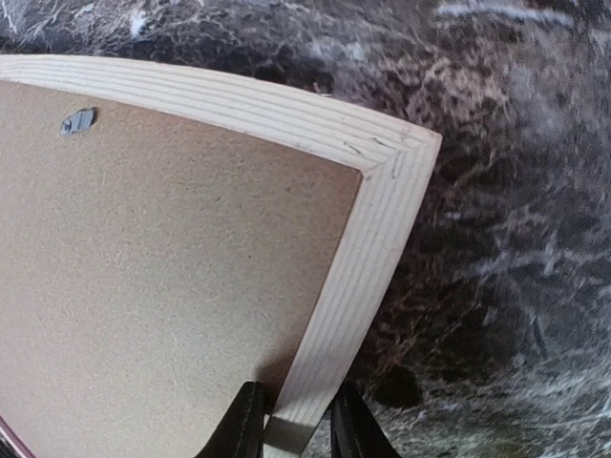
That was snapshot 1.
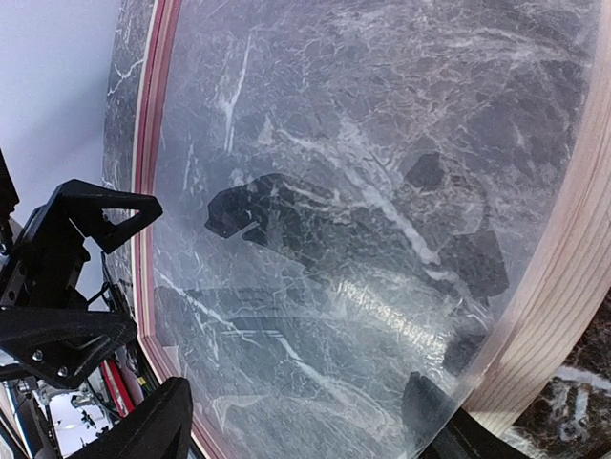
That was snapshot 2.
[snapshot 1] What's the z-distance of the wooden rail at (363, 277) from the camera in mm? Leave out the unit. 79
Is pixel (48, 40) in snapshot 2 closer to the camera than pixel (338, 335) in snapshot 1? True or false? False.
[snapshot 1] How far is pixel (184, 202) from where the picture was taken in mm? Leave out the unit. 94
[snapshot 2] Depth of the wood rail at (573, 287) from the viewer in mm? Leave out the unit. 54
